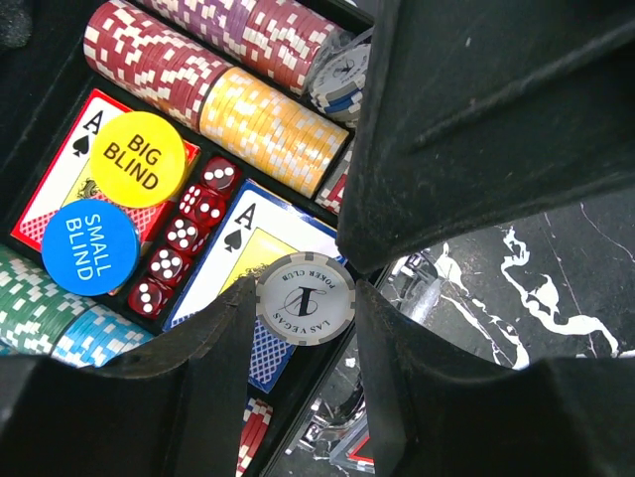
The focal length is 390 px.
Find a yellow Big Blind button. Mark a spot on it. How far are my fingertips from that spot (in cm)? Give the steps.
Where the fingertips would meet: at (305, 289), depth ≈ 14.9 cm
Yellow Big Blind button: at (137, 154), depth ≈ 20.0 cm
Forward = object depth − fingertip depth = 20.0 − 14.9 = 5.1 cm
Right of the fingertips ≈ -8.7 cm
Down from the fingertips ≈ -6.3 cm
Total distance = √(forward² + right² + down²) = √(5.1² + (-8.7)² + (-6.3)²) = 11.9 cm
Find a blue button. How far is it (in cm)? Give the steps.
Pixel: (91, 240)
Opposite edges: (42, 247), (139, 247)
Apparent size = 139 − 42 = 97 px
Physical size ≈ 5.0 cm
Distance = focal length × physical size ÷ apparent size = 390 × 5.0 ÷ 97 = 20.1 cm
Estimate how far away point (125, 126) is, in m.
0.201
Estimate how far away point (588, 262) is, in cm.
23.1
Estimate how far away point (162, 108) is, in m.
0.200
